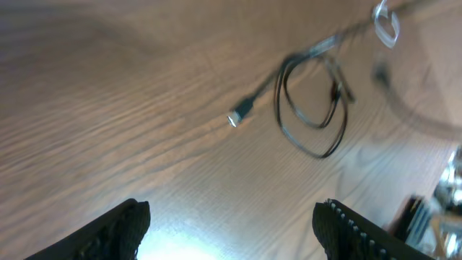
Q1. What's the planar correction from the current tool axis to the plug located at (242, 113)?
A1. Right: 0.5 inches and down: 2.1 inches

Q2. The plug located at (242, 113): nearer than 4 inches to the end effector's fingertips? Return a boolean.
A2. False

